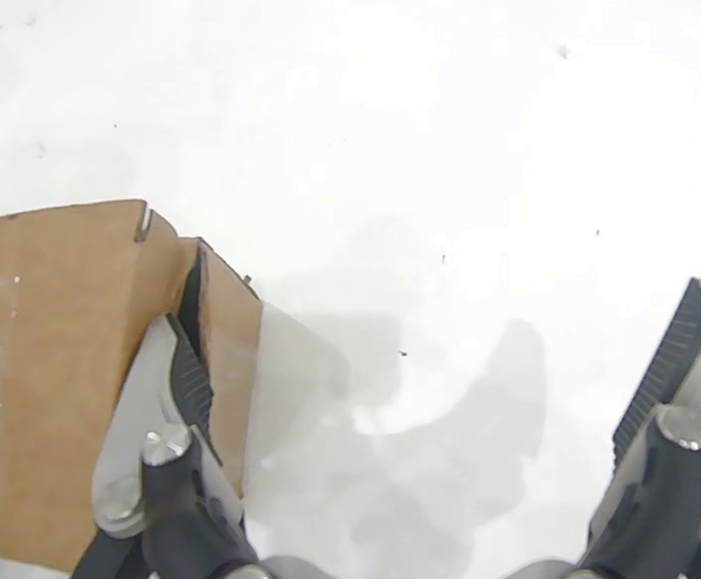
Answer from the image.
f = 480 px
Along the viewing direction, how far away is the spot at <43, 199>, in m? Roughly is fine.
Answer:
Around 0.23 meters.
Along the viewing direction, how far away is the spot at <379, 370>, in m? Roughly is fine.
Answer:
Around 0.20 meters.
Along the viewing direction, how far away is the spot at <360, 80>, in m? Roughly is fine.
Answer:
Around 0.24 meters.
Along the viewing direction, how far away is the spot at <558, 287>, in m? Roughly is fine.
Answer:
Around 0.21 meters.
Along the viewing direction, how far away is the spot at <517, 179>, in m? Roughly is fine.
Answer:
Around 0.22 meters.
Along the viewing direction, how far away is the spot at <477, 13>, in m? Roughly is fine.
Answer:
Around 0.25 meters.
